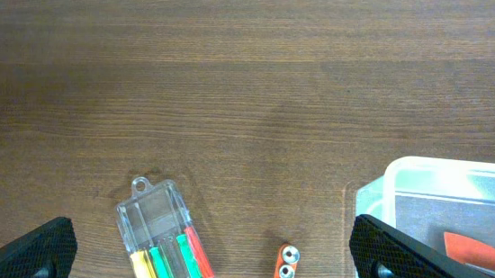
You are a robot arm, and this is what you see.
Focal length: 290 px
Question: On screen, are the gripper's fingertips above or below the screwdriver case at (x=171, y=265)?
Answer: In the photo, the gripper's fingertips are above the screwdriver case at (x=171, y=265).

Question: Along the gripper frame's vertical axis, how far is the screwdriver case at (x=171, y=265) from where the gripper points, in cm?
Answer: It's 18.3 centimetres down in the gripper's frame.

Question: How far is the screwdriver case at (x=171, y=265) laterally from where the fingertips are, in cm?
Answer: It comes to 4.4 centimetres to the left.

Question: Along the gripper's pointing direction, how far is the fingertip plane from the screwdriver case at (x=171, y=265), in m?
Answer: Around 0.134 metres forward.

